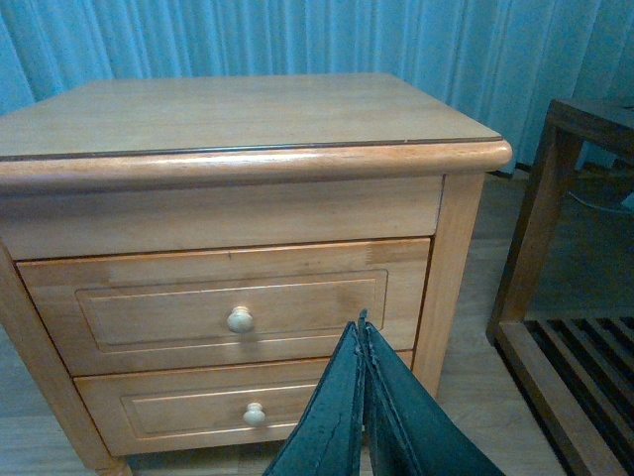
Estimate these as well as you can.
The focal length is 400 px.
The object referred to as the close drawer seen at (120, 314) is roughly 36.7 cm long.
